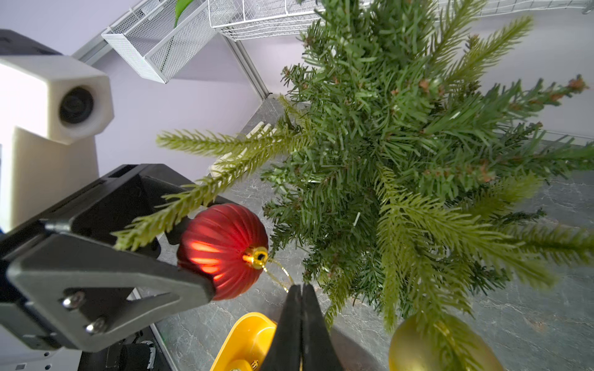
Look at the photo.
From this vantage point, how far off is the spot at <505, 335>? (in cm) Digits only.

28.4

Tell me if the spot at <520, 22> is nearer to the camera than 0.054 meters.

no

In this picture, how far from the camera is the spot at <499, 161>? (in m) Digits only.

0.149

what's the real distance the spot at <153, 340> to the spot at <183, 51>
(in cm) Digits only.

61.9

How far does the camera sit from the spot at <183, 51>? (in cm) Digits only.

47.2

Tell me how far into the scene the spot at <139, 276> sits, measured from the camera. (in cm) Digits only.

10.2

